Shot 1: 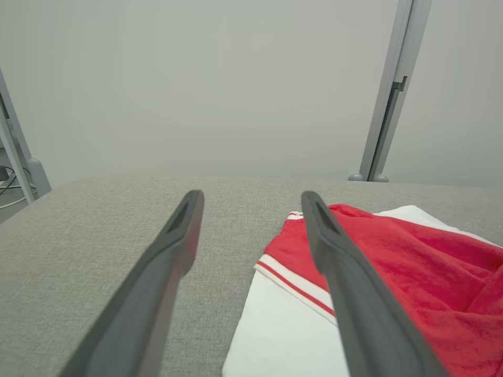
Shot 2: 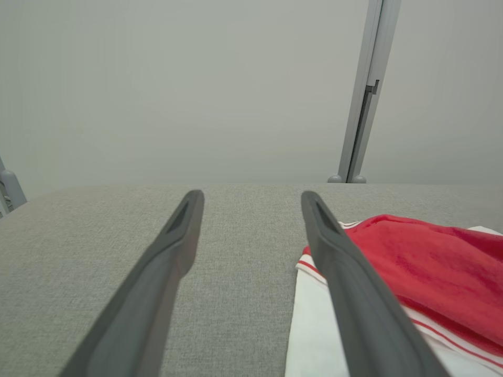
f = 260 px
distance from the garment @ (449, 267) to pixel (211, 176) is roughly 0.608 meters
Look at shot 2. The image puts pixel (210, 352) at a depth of 0.189 meters.
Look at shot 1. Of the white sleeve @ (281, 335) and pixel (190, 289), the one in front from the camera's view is the white sleeve @ (281, 335).
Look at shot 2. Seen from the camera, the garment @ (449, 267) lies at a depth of 0.209 meters.
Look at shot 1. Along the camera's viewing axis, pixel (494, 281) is 0.184 meters out.
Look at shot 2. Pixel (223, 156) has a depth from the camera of 0.708 meters.
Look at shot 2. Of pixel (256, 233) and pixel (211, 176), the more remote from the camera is pixel (211, 176).
